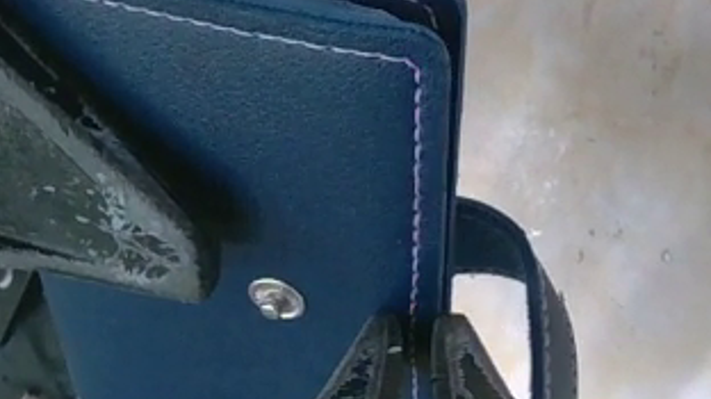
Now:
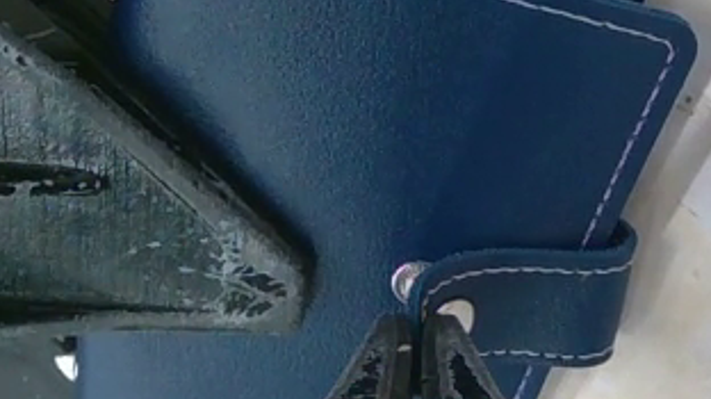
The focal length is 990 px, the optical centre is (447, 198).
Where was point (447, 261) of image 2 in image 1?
moved
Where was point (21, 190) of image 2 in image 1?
moved
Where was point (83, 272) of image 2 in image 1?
moved
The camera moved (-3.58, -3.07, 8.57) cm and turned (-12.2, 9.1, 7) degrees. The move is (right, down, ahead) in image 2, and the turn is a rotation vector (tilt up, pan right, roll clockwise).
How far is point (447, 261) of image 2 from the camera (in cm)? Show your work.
In image 1: it moved, so can't triangulate
Depth ≈ 14.4 cm
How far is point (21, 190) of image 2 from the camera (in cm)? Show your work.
In image 1: it moved, so can't triangulate
Depth ≈ 12.8 cm
